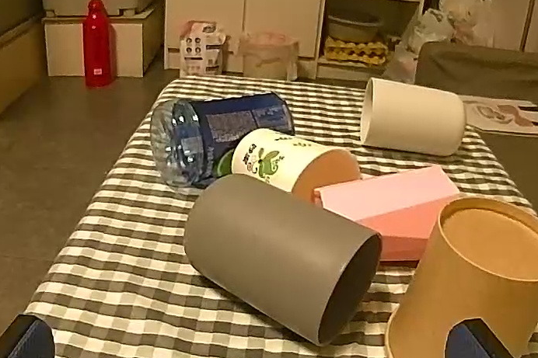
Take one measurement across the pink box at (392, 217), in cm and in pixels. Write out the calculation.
Actual span ≈ 6.1 cm
Endpoints: (385, 175), (400, 263)
Span in pixels = √((400 − 385)² + (263 − 175)²) = 89 px
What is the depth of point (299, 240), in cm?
24.1
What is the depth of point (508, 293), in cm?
18.8
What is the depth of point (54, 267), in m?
0.297
